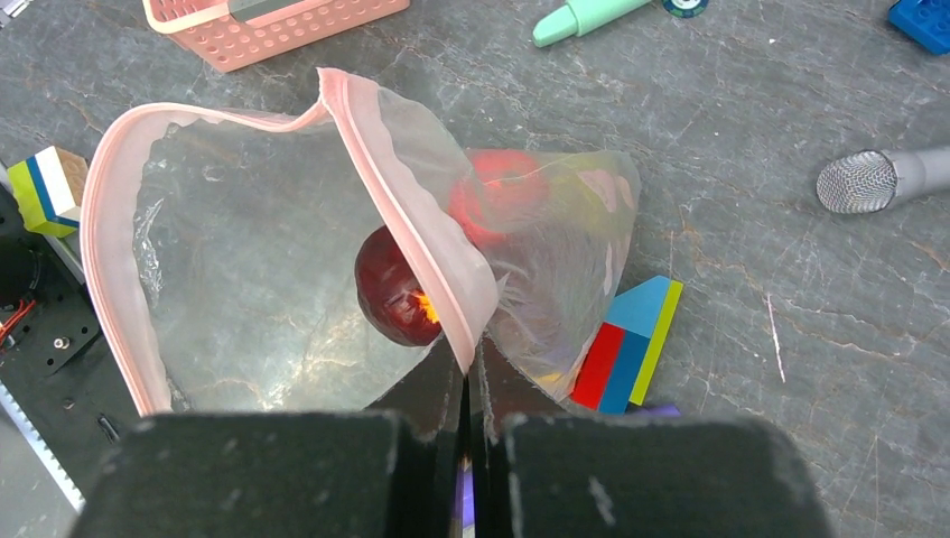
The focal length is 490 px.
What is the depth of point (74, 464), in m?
0.412
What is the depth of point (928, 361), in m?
0.365
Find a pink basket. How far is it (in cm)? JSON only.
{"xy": [235, 33], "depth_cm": 39.9}
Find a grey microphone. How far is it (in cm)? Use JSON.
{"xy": [872, 179], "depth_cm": 34.7}
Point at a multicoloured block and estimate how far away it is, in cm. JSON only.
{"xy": [47, 178], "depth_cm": 42.4}
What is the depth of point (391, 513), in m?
0.035
